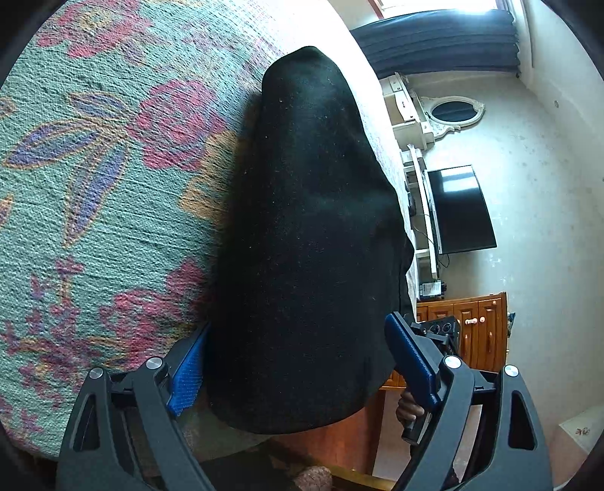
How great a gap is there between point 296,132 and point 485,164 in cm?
269.3

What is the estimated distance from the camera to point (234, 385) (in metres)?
0.081

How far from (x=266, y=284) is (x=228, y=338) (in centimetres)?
2.8

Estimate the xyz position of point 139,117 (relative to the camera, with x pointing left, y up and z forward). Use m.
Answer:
(0.074, 0.061, 0.072)

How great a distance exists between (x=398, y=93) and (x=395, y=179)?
242.2 centimetres

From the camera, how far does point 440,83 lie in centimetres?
219.9

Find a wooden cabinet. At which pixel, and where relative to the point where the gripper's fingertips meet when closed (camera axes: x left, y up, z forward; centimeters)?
[475,329], offset (-114.4, -47.0, 104.0)

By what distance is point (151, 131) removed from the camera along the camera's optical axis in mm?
79

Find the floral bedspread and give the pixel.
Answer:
[95, 208]

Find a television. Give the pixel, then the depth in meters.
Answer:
(458,209), 1.641 meters

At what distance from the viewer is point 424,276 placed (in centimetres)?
193.7

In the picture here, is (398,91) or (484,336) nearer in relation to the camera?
(484,336)

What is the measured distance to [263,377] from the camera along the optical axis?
8.1cm

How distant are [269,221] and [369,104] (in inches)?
27.72

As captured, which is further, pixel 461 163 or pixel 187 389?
pixel 461 163

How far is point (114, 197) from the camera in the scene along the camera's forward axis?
2.58 inches

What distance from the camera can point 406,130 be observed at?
6.713 feet

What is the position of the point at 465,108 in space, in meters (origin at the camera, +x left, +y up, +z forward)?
(-2.065, 1.838, 1.984)

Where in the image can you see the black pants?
(310, 246)

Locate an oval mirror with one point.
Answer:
(452, 111)

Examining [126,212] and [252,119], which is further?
[252,119]

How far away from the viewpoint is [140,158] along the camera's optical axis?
7.5cm
